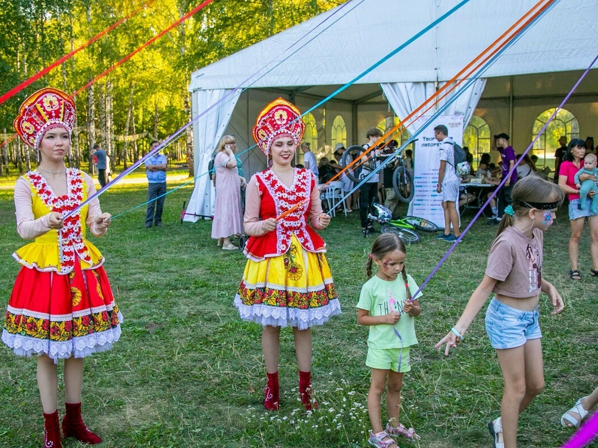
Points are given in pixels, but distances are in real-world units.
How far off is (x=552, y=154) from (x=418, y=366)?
1905 centimetres

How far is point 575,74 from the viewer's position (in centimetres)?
1433

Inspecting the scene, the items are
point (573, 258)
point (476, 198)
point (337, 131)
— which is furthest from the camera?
point (337, 131)

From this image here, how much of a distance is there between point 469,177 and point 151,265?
695cm

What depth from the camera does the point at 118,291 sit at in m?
6.43

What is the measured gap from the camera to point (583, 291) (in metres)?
5.94

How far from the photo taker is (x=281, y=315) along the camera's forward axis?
10.8ft

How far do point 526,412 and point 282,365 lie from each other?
164 cm

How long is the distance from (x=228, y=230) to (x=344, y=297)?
10.7 ft

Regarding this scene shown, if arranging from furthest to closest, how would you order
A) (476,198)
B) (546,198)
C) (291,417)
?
(476,198), (291,417), (546,198)

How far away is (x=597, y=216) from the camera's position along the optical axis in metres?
6.27

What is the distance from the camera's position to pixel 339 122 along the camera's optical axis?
17219 millimetres

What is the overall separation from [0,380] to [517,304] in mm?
3376

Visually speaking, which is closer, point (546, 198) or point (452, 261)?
point (546, 198)

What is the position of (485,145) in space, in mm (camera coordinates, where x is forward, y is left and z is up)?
(17768, -5600, 2355)

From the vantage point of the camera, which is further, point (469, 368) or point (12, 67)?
point (12, 67)

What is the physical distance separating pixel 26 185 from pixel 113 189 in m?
20.4

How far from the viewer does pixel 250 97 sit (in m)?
13.3

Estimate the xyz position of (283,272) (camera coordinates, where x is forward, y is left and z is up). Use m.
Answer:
(3.31, 0.09, -0.27)

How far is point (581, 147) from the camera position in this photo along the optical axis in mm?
6360

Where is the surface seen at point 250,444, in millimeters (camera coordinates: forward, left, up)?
(3140, 254, -1163)

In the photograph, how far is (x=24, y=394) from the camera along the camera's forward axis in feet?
12.5

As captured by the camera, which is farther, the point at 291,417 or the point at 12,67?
the point at 12,67
